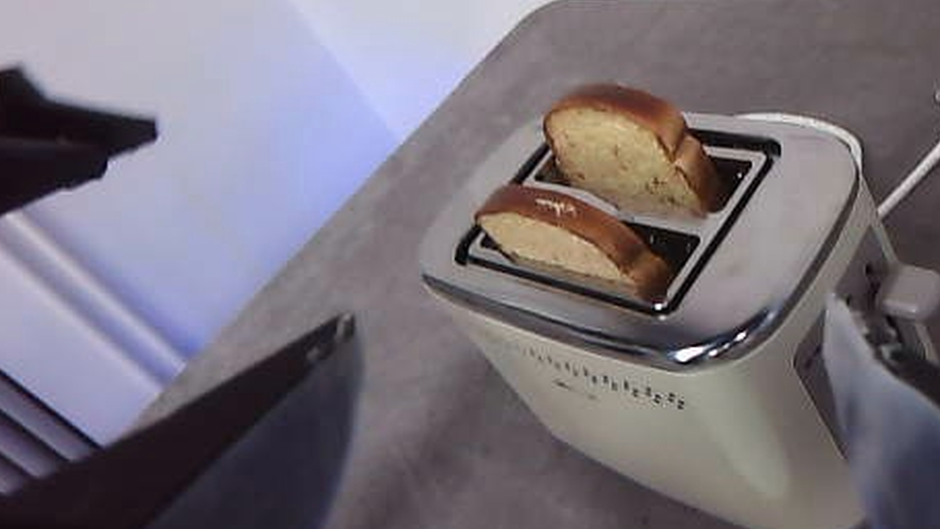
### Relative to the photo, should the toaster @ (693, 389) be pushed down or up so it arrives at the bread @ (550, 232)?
Up.

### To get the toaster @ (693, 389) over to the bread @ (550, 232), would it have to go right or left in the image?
Left.

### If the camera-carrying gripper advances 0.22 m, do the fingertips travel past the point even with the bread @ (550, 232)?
Nope.

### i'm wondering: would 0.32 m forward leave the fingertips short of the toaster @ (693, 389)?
Nope.

